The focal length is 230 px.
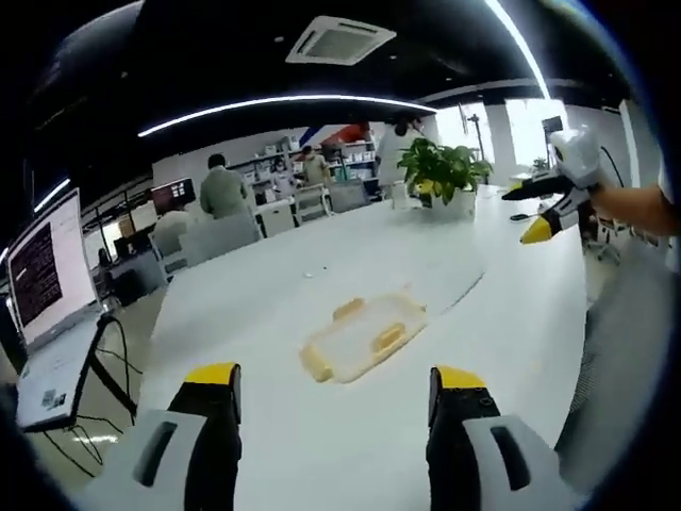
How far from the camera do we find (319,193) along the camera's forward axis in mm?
3162

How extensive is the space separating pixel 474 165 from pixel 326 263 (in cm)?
65.9

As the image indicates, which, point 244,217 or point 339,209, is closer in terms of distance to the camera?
point 244,217

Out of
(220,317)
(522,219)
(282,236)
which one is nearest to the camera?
(220,317)

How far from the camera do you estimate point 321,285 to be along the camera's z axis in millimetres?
511

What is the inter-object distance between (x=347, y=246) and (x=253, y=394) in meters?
0.551

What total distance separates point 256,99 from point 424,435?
485.8cm

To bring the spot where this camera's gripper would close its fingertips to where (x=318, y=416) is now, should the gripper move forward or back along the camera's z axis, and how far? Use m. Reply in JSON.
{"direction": "forward", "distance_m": 0.089}

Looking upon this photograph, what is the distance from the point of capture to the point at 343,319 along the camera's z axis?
1.194 feet

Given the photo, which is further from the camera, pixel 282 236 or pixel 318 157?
pixel 318 157

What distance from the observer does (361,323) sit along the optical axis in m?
0.361

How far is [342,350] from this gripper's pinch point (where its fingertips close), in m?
0.199

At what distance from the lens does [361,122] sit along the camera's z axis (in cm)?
585.1

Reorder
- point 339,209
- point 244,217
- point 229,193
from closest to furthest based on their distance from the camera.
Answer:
point 244,217 < point 229,193 < point 339,209

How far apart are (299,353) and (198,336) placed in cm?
25.3

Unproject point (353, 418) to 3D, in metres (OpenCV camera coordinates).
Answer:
(0.019, 0.168, 0.203)

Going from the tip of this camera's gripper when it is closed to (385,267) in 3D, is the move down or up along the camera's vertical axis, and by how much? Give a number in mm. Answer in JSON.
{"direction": "up", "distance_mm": 42}

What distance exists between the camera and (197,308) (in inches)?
20.82

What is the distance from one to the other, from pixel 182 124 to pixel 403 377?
18.794 feet

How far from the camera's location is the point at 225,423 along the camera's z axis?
0.203 ft

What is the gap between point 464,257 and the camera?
1.609 feet

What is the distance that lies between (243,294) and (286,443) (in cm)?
43.2

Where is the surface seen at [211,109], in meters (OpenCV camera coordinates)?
(-2.314, -2.870, 2.949)

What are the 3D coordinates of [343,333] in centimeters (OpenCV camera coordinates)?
(1.1, 11.0, 34.4)

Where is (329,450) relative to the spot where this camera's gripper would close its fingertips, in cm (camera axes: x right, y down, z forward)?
(-0.4, 13.8, 4.6)

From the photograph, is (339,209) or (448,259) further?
(339,209)

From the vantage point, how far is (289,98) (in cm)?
358.5
